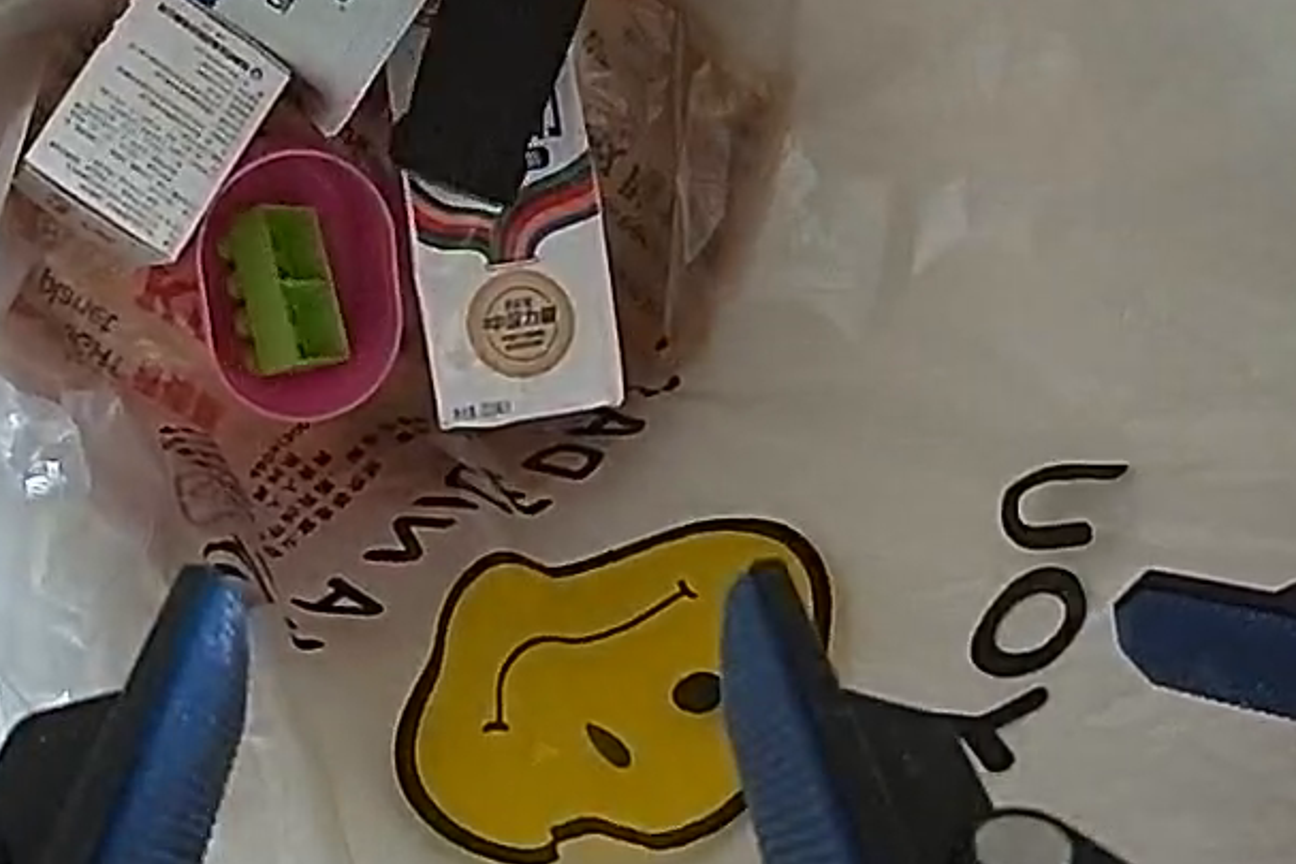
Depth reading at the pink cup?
320 mm
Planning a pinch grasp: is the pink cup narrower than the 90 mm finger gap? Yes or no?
yes
